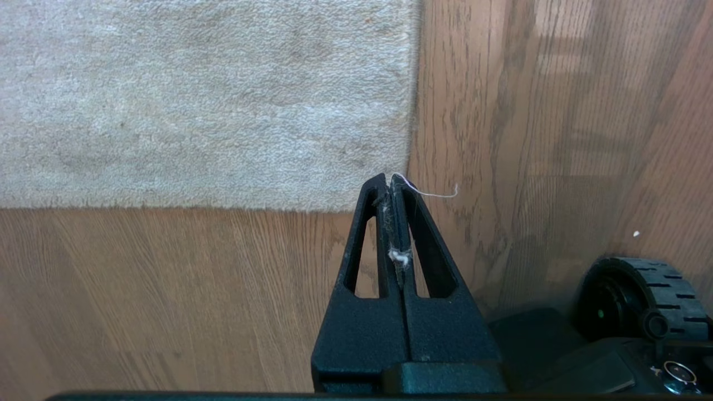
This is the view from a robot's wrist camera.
> What's the distance between the surface at x=43, y=234 and the surface at x=226, y=101?
My estimate is 37.6 centimetres.
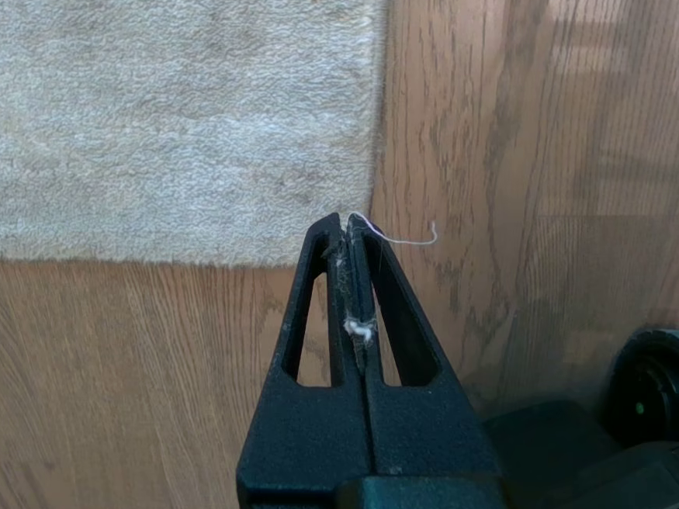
> What's the distance between the surface at x=254, y=38 and the surface at x=467, y=29?
My estimate is 16.3 centimetres.
